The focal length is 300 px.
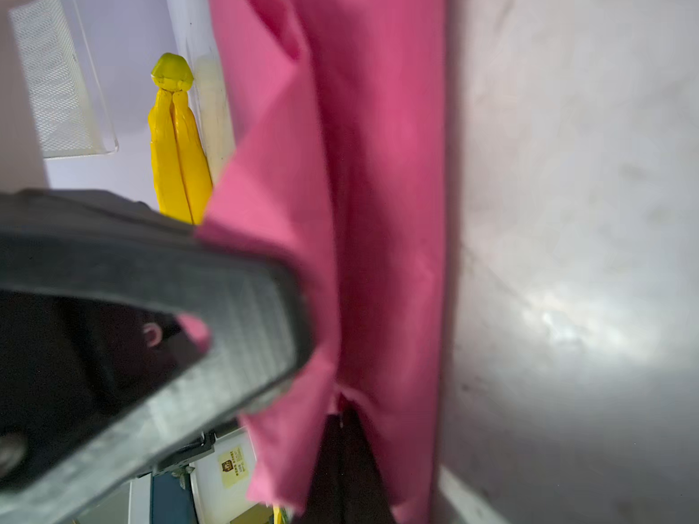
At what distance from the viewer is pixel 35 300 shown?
59 mm

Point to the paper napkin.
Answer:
[379,180]

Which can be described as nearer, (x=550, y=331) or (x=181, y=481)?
(x=550, y=331)

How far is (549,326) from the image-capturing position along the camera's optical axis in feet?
0.142

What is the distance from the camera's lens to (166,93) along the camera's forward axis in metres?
0.351

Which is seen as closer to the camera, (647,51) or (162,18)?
(647,51)

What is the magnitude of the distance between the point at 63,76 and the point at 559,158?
615 millimetres

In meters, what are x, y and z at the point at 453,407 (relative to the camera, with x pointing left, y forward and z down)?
(-0.022, 0.065, 0.028)

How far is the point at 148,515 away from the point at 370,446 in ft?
2.297

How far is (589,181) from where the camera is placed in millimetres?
35

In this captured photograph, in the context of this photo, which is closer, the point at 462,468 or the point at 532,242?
the point at 532,242

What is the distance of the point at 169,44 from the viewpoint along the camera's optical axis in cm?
47.8

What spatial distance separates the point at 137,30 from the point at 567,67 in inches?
25.04

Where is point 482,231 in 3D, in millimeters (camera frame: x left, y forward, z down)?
(-21, 49, -5)

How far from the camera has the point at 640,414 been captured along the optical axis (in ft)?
0.120

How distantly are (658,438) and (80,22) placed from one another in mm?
662

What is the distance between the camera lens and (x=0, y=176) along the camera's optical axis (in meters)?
0.080

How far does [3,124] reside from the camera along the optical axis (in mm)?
78
